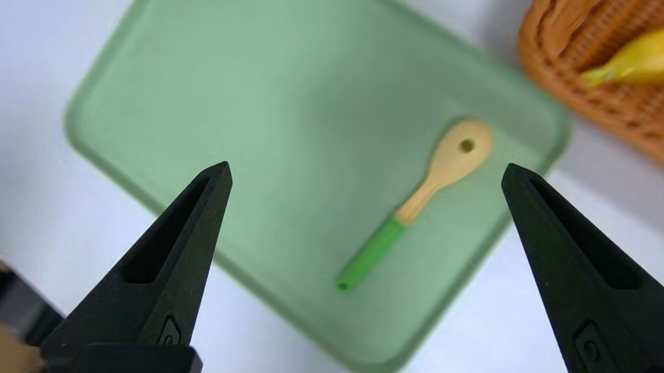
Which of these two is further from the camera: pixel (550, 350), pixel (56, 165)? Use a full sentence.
Of the two, pixel (550, 350) and pixel (56, 165), the farther is pixel (56, 165).

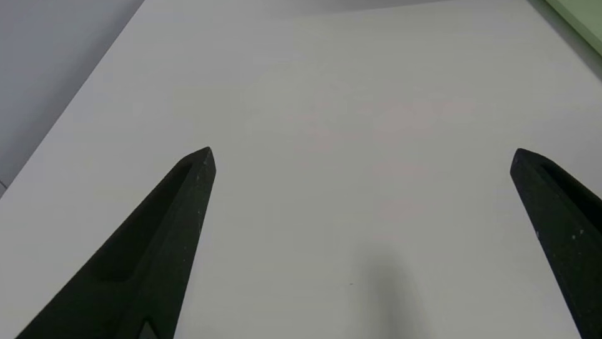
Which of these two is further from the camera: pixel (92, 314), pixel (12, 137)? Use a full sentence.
Of the two, pixel (92, 314) and pixel (12, 137), the farther is pixel (12, 137).

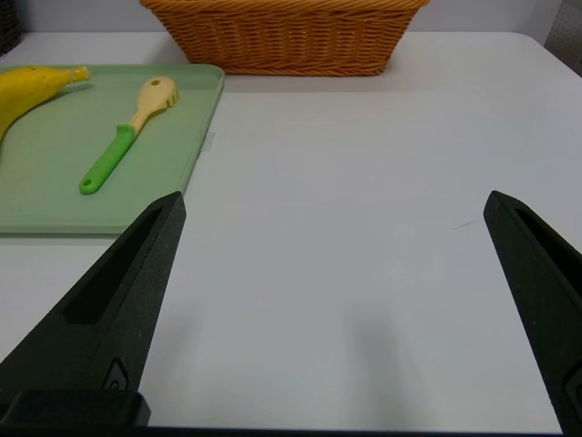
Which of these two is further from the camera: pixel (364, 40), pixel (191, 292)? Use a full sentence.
Of the two, pixel (364, 40) and pixel (191, 292), the farther is pixel (364, 40).

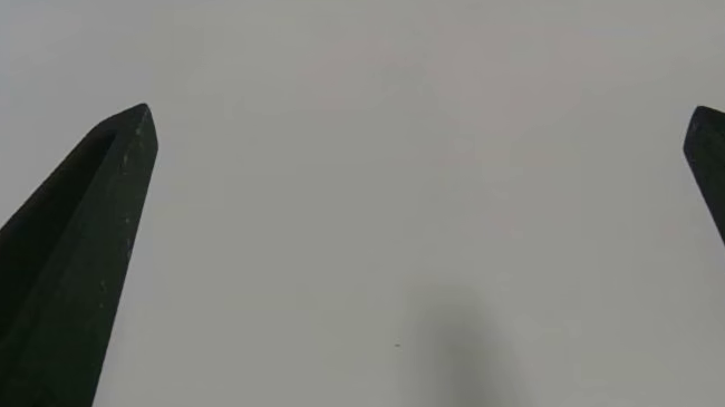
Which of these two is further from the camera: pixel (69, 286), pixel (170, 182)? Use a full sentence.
Of the two, pixel (69, 286) and pixel (170, 182), the farther is pixel (170, 182).

